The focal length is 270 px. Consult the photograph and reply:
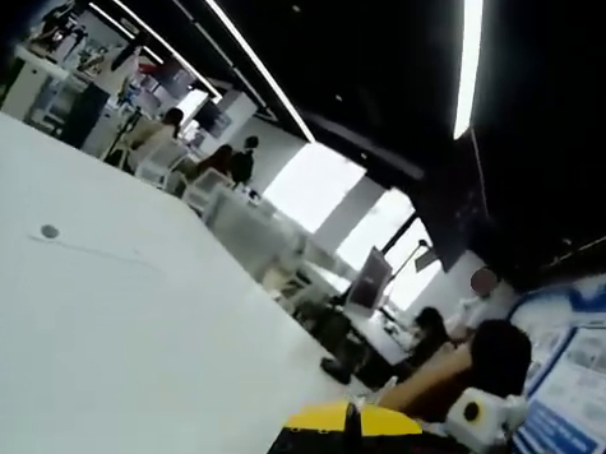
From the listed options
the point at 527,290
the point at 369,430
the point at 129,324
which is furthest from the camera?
the point at 527,290

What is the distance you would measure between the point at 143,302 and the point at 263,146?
5.669 meters

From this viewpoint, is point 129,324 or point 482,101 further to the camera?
point 482,101

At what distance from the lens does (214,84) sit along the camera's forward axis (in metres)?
5.544

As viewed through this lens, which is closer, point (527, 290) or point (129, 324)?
point (129, 324)

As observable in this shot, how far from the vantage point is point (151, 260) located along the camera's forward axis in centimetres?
51.5

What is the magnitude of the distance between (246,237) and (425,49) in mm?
2316

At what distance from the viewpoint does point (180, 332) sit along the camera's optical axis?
1.281 ft

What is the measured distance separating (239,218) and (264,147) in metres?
4.903

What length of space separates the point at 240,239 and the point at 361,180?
13.273ft

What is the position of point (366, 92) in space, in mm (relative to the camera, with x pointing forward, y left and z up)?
(3201, -744, 1813)

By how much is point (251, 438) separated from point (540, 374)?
7.832 feet

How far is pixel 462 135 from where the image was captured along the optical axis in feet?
2.373

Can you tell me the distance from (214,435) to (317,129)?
17.280 ft

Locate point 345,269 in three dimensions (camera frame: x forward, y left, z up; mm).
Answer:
(4073, -643, -655)

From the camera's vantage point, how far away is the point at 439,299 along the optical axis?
144.94 inches

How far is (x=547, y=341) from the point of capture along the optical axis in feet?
5.072

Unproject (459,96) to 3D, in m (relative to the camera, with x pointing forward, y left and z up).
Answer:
(1.570, -1.064, 1.019)

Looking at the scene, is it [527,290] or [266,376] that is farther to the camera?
[527,290]

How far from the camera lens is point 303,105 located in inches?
180.19

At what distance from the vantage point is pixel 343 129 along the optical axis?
4.234 meters

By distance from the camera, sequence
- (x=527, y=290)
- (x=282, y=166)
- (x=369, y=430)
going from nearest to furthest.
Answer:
(x=369, y=430) < (x=527, y=290) < (x=282, y=166)

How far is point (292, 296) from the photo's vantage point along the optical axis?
2.151m
